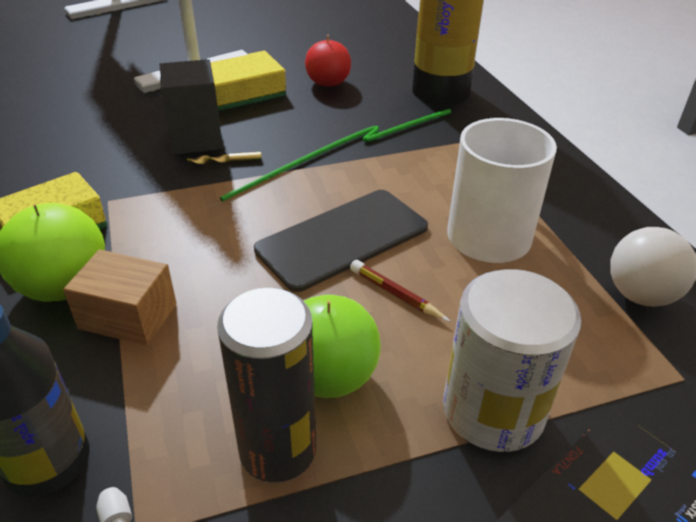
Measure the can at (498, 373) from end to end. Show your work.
Actual size ≈ 12.5 cm
Endpoints: (473, 444), (535, 273)
Size in pixels = √((535 - 473)² + (444 - 273)²) = 182 px
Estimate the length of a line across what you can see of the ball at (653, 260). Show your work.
Actual size ≈ 6.4 cm
Endpoints: (653, 227), (653, 305)
Size in pixels = 305 - 227 = 78 px
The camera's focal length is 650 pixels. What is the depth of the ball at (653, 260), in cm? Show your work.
Depth = focal length · actual size / size in pixels = 650 · 6.4 / 78 = 53.3 cm
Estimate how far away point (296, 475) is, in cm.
43.1
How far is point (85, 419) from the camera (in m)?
0.472
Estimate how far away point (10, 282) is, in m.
0.525
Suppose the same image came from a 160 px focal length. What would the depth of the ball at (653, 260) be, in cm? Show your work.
Depth = focal length · actual size / size in pixels = 160 · 6.4 / 78 = 13.1 cm
